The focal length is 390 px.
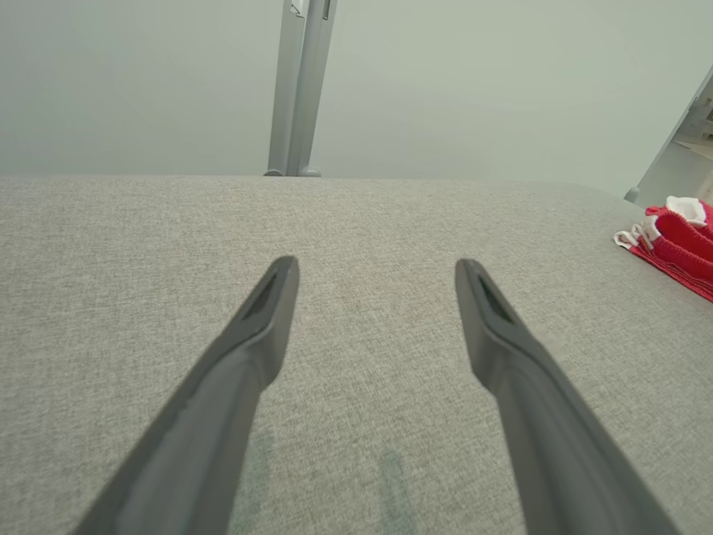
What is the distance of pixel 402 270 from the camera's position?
0.240m

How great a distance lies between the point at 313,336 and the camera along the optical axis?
0.182 meters

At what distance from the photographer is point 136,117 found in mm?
508

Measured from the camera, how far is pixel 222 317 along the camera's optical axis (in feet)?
0.588

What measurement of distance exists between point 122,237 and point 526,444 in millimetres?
219

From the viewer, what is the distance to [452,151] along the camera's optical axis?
76.7 centimetres

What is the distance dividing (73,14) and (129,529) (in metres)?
0.569

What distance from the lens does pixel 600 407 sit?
0.189 m

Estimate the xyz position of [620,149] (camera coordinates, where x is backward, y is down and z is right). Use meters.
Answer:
(-0.961, -0.303, 0.675)

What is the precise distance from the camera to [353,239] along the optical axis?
0.850 ft

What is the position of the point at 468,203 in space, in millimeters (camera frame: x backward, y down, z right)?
(-370, -62, 107)

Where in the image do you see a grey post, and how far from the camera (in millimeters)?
(307, 70), 569 millimeters

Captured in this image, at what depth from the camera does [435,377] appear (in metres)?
0.179

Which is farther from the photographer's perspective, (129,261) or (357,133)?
(357,133)

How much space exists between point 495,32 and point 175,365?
0.729 m

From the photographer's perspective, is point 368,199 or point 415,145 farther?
point 415,145

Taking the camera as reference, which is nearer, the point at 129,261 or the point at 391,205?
the point at 129,261

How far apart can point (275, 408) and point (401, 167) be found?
653mm
